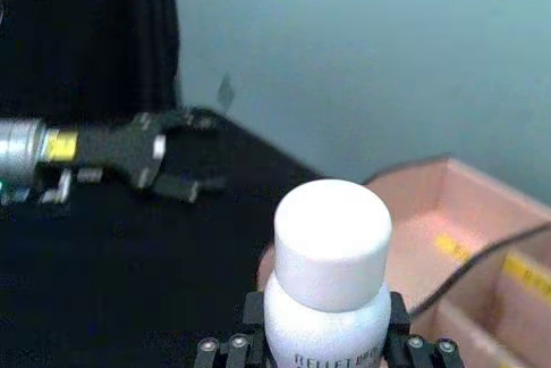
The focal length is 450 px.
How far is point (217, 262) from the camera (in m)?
0.467
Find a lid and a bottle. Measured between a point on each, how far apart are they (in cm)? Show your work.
Lid: pixel (332, 224), depth: about 12.0 cm
Bottle: pixel (327, 303), depth: about 12.2 cm
Gap across the image: about 2.2 cm
Depth gap = 12.2 - 12.0 = 0.2 cm
Distance = sqrt(gap across the image^2 + depth gap^2) = sqrt(2.2^2 + 0.2^2) = 2.2 cm
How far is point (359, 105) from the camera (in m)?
0.578
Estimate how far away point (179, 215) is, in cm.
54.4
